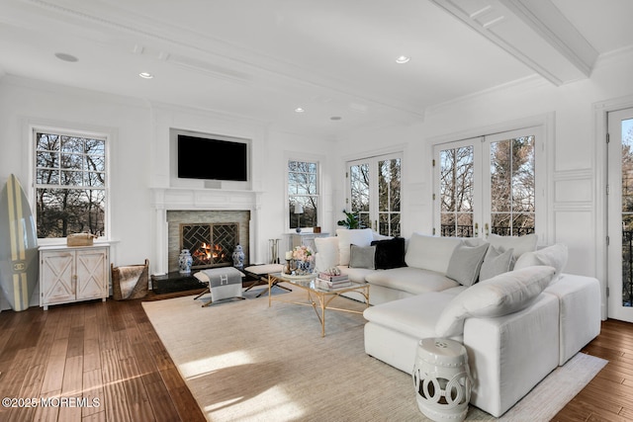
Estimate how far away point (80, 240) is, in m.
4.30
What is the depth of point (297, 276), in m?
3.74
